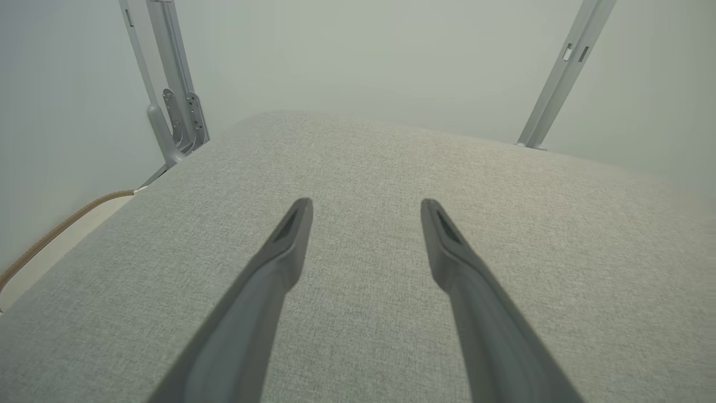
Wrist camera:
* **the spot at pixel (653,27) depth (from camera):** 52 centimetres
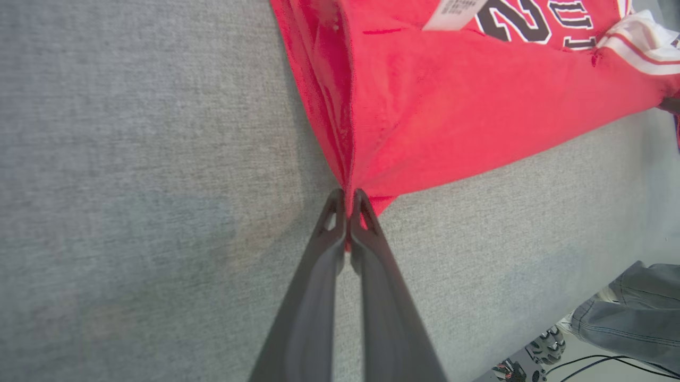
* **the spot at pixel (551,198) depth (from camera):** 19 centimetres
